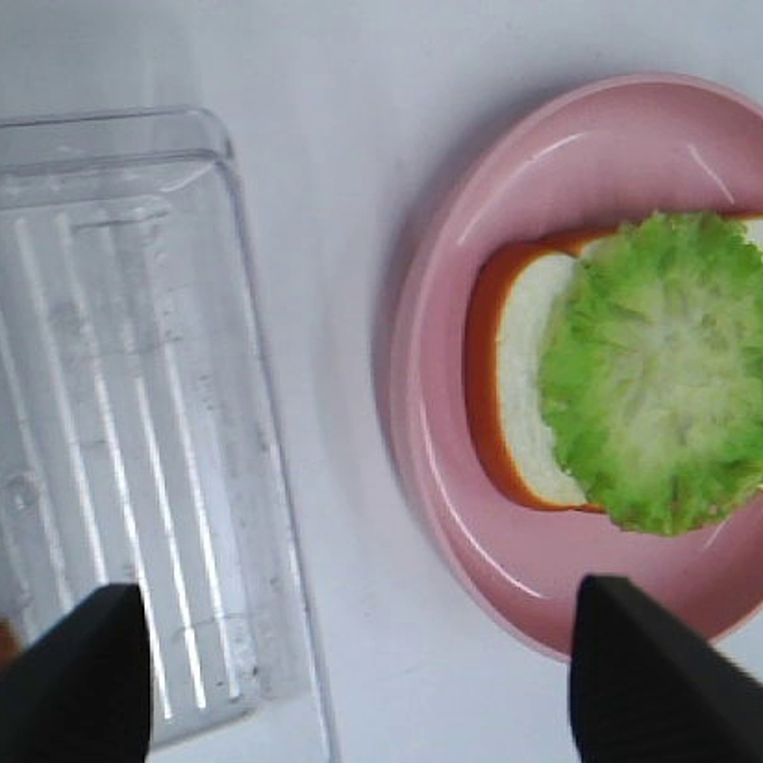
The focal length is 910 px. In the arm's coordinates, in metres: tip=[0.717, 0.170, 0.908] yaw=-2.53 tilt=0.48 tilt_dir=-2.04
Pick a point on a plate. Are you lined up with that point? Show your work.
Plate: at (634, 147)
Where the gripper would land: (104, 431)
Offset right in the picture ≈ 0.188 m
Offset up in the picture ≈ 0.095 m
Picture right, in the arm's axes = (cos(yaw), sin(yaw)) = (cos(-2.53), sin(-2.53)) = (-0.819, -0.574)
Picture up, in the arm's axes = (-sin(yaw), cos(yaw)) = (0.574, -0.819)
Move = offset right · picture right + offset up · picture up = 0.188 · (-0.819, -0.574) + 0.095 · (0.574, -0.819) = (-0.099, -0.186) m
New position = tip + move = (0.717, 0.170) + (-0.099, -0.186) = (0.618, -0.016) m
Length of the move = √((-0.099)² + (-0.186)²) = 0.211 m
Lined up (within 0.02 m)? 0.211 ≥ 0.02, so no
